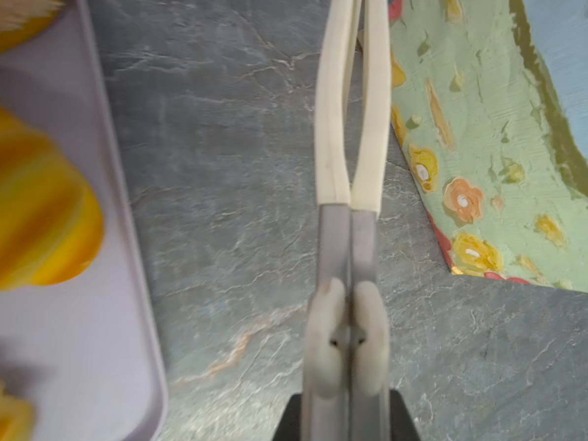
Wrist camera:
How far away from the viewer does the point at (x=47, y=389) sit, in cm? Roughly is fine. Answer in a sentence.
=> The point at (x=47, y=389) sits 19 cm from the camera.
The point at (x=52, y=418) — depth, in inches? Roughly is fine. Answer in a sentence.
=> From the lens, the point at (x=52, y=418) is about 7 in away.
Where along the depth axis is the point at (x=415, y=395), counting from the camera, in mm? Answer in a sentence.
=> Looking through the camera, the point at (x=415, y=395) is about 278 mm away.
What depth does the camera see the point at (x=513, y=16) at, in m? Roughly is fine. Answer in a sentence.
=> From the lens, the point at (x=513, y=16) is about 0.15 m away.
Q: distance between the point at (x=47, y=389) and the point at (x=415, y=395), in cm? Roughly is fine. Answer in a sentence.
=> A straight line from the point at (x=47, y=389) to the point at (x=415, y=395) would be 26 cm long.
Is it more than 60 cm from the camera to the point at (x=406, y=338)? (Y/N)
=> N.
